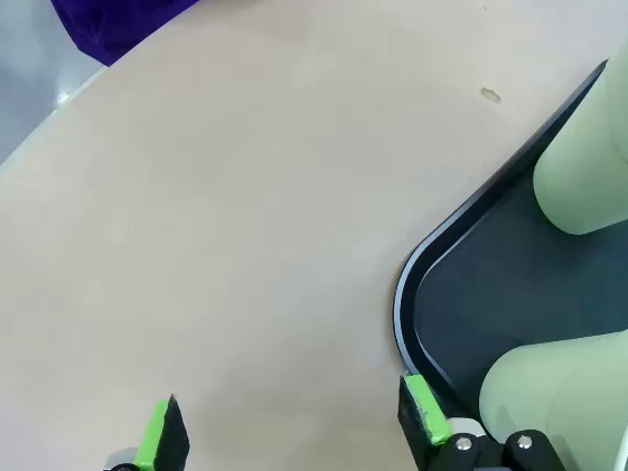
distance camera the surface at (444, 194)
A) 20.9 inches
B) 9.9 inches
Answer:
B
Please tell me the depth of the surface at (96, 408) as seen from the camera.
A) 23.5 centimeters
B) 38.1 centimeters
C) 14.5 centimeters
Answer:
A
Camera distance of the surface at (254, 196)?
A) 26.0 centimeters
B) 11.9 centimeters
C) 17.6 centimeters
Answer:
A
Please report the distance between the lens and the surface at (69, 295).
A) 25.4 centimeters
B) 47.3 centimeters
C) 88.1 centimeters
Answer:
A
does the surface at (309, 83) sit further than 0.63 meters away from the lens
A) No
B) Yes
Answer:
A
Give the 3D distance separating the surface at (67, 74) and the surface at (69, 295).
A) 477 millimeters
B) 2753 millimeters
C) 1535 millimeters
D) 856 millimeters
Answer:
C
